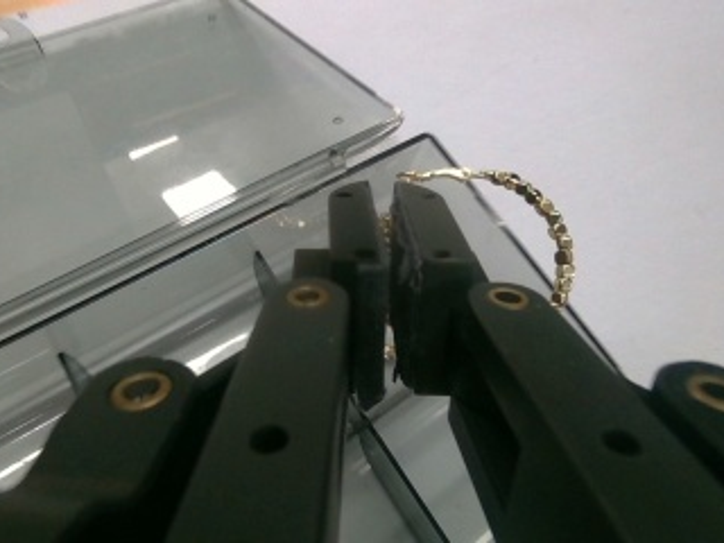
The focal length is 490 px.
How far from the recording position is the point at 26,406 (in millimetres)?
137

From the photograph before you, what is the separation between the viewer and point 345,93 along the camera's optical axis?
203 millimetres

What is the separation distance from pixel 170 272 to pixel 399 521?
0.334 feet

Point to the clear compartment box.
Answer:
(91, 170)

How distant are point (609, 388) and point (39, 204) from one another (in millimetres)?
174

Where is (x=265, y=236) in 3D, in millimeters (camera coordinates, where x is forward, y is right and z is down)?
(145, -29, -10)

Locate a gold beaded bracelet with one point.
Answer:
(564,254)

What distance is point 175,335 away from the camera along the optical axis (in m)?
0.153

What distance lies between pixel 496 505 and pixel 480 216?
0.303 feet

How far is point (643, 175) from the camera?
8.84 inches

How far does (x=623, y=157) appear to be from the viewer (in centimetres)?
22.7

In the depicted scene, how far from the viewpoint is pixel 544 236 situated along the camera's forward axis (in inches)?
7.85

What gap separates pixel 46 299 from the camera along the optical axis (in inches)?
5.75

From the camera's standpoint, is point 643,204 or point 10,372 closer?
point 10,372

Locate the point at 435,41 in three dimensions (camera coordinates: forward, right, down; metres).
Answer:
(0.232, 0.034, -0.108)

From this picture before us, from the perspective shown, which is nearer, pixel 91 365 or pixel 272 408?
pixel 272 408

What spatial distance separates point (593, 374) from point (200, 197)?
144mm

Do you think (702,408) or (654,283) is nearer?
(702,408)

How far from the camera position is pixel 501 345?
0.228 feet
